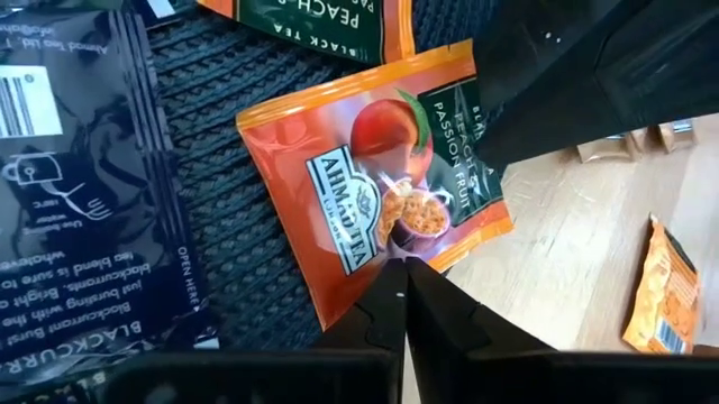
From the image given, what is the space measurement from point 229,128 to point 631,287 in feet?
0.588

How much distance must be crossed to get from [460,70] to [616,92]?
0.041m

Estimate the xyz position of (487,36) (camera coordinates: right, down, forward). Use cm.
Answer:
(3.8, -5.2, 11.0)

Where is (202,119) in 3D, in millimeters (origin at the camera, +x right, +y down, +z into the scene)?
(-34, -18, 76)

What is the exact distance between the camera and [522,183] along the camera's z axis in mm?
130

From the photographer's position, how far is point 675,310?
17.7cm

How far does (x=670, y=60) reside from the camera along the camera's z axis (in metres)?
0.078

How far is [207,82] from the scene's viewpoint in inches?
3.05

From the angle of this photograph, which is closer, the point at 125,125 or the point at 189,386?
the point at 189,386

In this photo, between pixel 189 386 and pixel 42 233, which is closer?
pixel 189 386

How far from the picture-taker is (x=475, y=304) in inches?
2.81

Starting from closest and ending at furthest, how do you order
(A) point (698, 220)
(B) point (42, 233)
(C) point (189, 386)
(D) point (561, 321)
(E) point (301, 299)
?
(C) point (189, 386) → (B) point (42, 233) → (E) point (301, 299) → (D) point (561, 321) → (A) point (698, 220)

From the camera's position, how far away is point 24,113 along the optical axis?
0.061m

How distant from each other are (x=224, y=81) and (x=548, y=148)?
86 mm

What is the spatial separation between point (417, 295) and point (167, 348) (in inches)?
2.03

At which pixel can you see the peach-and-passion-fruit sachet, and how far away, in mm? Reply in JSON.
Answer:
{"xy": [376, 202], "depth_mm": 94}

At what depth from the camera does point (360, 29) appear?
9.5 centimetres

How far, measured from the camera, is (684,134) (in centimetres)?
19.5
